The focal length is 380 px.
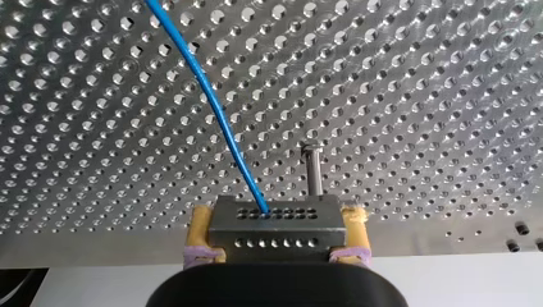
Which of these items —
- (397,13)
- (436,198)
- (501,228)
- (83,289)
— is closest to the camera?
(397,13)

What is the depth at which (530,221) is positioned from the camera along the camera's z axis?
1.257 feet

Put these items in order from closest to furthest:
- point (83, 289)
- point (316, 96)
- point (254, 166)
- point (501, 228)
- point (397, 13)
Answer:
point (397, 13) < point (316, 96) < point (254, 166) < point (501, 228) < point (83, 289)

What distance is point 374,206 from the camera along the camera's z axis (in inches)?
14.57

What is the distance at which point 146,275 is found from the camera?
1.945 ft

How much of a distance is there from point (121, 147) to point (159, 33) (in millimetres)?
113

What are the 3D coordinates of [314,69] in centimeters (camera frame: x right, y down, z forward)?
(2.9, -6.7, 27.4)

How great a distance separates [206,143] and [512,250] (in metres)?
0.338

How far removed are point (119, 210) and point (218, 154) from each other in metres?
0.126

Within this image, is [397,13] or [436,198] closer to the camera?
[397,13]

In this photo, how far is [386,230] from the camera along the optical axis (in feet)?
1.295

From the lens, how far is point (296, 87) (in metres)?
0.283

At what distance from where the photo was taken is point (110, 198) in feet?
1.211

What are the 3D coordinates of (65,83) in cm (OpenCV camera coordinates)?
(-15.3, -6.0, 28.7)

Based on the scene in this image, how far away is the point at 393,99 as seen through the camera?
0.289 m

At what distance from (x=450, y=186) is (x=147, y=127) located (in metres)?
0.269

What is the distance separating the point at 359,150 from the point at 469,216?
14.4 cm

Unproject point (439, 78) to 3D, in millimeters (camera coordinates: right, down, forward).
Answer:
(119, -61, 277)

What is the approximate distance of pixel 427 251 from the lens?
0.419 m

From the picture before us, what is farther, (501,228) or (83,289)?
(83,289)

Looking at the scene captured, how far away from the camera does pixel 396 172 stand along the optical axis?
34.0 centimetres

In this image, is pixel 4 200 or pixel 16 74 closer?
pixel 16 74

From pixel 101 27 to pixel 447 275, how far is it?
0.483 metres
